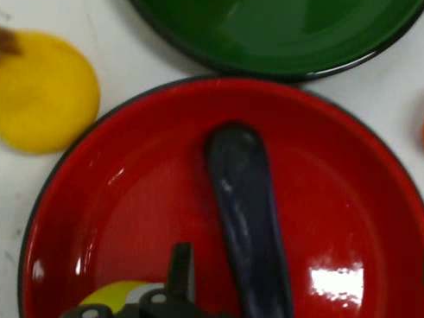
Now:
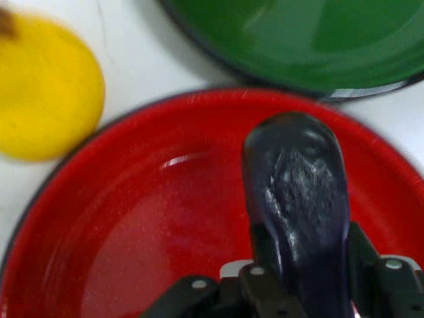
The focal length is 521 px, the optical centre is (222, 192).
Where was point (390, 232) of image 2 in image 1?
[354, 192]
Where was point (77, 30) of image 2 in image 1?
[72, 38]
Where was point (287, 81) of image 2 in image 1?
[254, 68]
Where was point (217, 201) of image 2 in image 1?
[202, 177]
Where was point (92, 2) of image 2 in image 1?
[83, 12]
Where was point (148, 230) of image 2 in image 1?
[145, 205]
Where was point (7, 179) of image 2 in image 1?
[23, 171]
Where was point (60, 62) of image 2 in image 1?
[57, 68]
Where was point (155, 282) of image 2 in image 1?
[154, 249]
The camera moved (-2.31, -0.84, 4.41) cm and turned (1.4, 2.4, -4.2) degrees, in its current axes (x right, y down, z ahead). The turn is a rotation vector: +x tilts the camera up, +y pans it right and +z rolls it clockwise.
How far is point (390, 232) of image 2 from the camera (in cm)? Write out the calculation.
In image 1: (354, 192)
Lens distortion: small
With the camera's turn undone = (354, 192) rotated by (-1.4, -2.4, 4.2) degrees = (330, 213)
Disparity in x = 330 − 390 = -60 px
Pixels from centre = 330 − 222 = 108 px
Depth = (focal length × move right − pixels from centre × move ahead) ÷ disparity = (521 × (-2.31) − 108 × 4.41) ÷ (-60) = (-1203.51 − 476.28) ÷ (-60) = -1679.79 ÷ (-60) = 28.0 cm
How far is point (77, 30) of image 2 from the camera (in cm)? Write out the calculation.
In image 1: (72, 38)
Lens distortion: small
With the camera's turn undone = (72, 38) rotated by (-1.4, -2.4, 4.2) degrees = (61, 39)
Disparity in x = 61 − 77 = -16 px
Pixels from centre = 61 − 222 = -161 px
Depth = (focal length × move right − pixels from centre × move ahead) ÷ disparity = (521 × (-2.31) − (-161) × 4.41) ÷ (-16) = (-1203.51 − (-710.01)) ÷ (-16) = -493.5 ÷ (-16) = 30.8 cm
